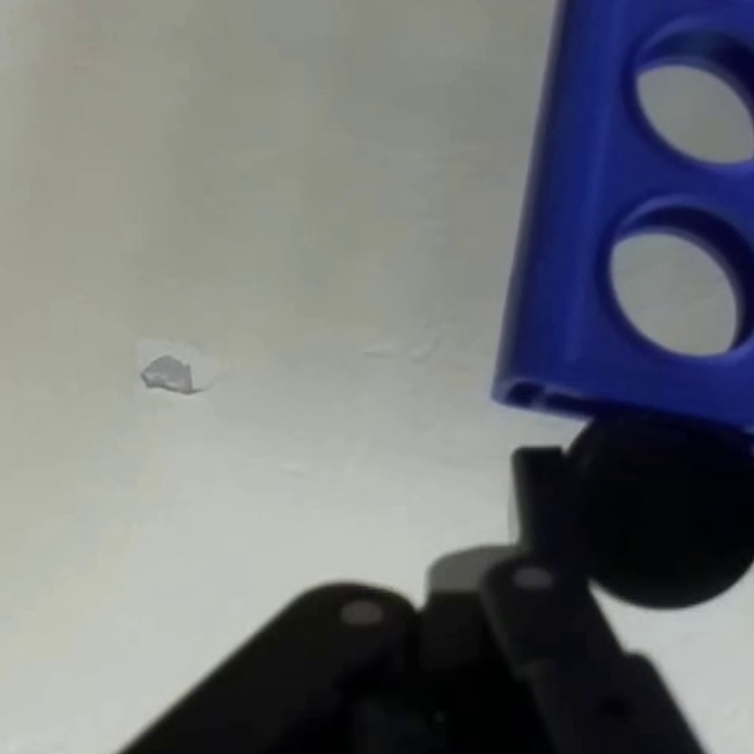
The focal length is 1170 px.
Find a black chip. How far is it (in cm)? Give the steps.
Pixel: (663, 526)
Edges: (666, 421), (666, 609)
Apparent size = 609 − 421 = 188 px
Real size ≈ 2.7 cm
Distance = focal length × real size / apparent size = 1170 × 2.7 / 188 = 16.8 cm
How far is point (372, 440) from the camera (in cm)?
29.6
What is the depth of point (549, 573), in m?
0.13
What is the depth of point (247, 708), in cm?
10.4
